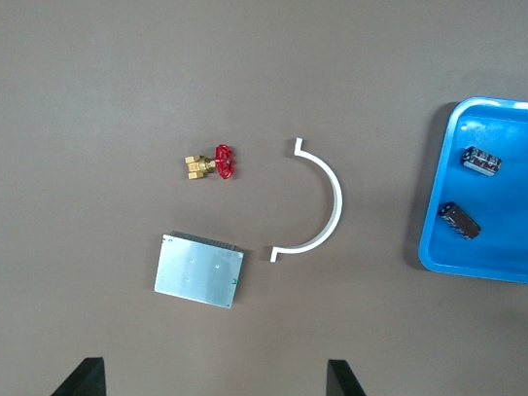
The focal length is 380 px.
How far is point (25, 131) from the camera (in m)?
0.603
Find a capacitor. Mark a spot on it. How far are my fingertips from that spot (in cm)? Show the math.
Where the fingertips would meet: at (215, 380), depth ≈ 16.4 cm
Capacitor: at (451, 213), depth ≈ 57.2 cm
Forward = object depth − fingertip depth = 57.2 − 16.4 = 40.8 cm
Right of the fingertips ≈ 33.5 cm
Down from the fingertips ≈ -9.9 cm
Total distance = √(forward² + right² + down²) = √(40.8² + 33.5² + (-9.9)²) = 53.7 cm
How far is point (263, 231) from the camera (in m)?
0.622
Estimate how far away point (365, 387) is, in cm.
67.9
